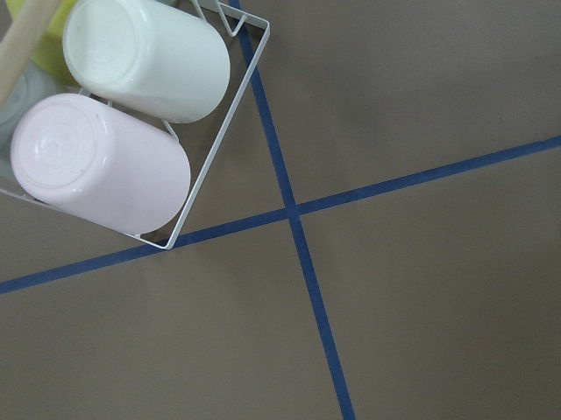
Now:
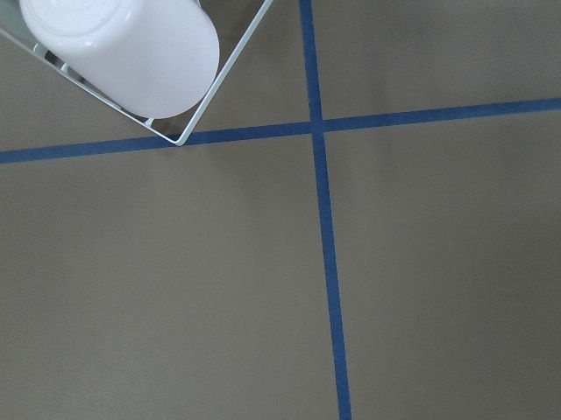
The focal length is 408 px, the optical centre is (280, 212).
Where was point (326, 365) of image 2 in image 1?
out of view
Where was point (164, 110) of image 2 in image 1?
[147, 227]
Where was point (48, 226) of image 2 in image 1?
[53, 346]
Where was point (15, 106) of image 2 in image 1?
[15, 238]
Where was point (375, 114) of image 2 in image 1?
[342, 192]
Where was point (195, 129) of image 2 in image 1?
[181, 233]
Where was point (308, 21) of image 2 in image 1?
[269, 122]
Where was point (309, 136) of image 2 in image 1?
[287, 220]
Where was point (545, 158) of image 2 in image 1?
[506, 205]
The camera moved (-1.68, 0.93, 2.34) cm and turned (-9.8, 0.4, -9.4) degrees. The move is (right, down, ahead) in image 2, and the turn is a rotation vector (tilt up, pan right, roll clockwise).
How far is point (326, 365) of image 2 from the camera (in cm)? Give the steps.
Match in image 1: out of view, so can't triangulate
Estimated depth ~ 33.2 cm
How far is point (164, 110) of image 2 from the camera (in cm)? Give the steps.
Match in image 1: (147, 227)
Lens distortion: small
Without the rotation = (147, 227) rotated by (9.8, -0.4, 9.4) degrees = (147, 135)
Shift in y = 135 - 110 = 25 px
Pixels from centre = 135 - 212 = -77 px
Depth = (focal length * move down - pixels from centre * move ahead) / shift = (408 * 0.93 - (-77) * 2.34) / 25 = (379.44 - (-180.18)) / 25 = 559.62 / 25 = 22.4 cm
